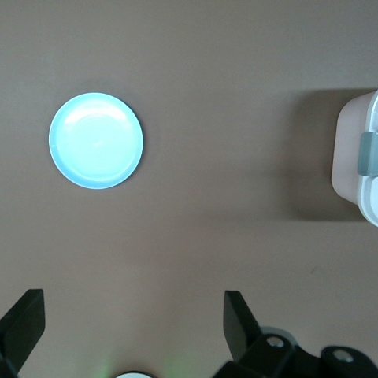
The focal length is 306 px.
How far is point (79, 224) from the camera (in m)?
0.646
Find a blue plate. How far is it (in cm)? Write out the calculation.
Location: (95, 141)
Edge pixels: (96, 93), (96, 189)
Span in the image = 189 - 93 = 96 px
Physical span ≈ 18.5 cm
Depth = focal length × physical span / span in the image = 306 × 18.5 / 96 = 59.0 cm
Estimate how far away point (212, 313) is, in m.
0.673
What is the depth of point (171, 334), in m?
0.688
